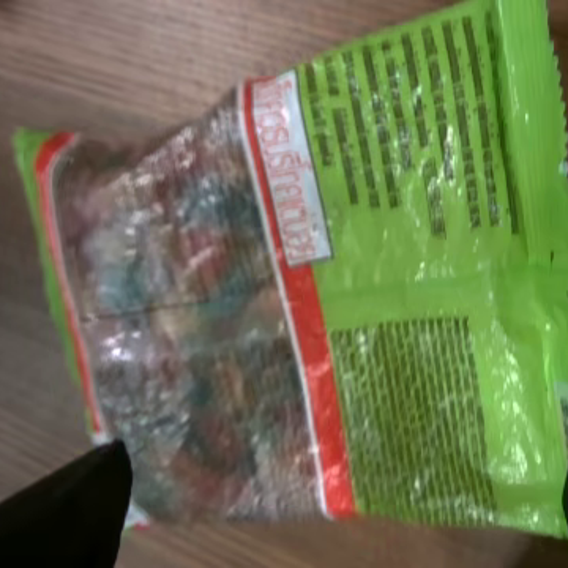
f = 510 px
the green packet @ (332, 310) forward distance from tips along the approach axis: 41 millimetres.
